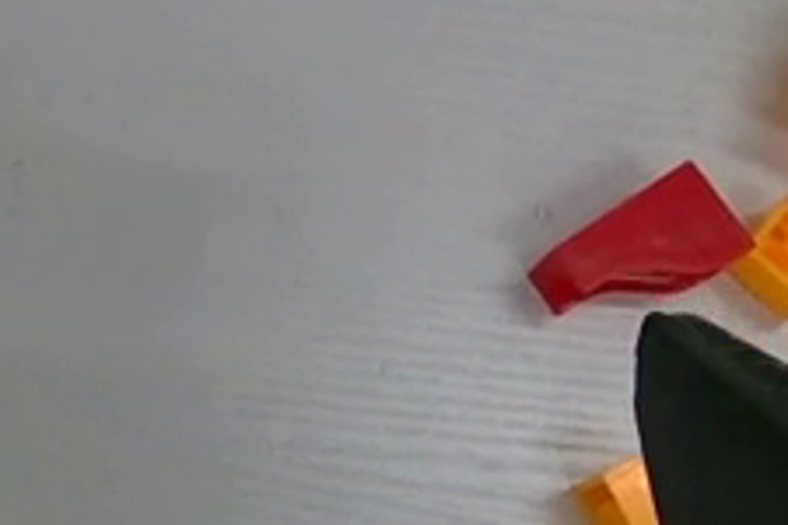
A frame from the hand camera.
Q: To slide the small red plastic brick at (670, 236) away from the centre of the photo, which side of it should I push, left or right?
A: Left.
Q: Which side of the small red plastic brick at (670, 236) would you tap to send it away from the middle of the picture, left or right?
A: Left.
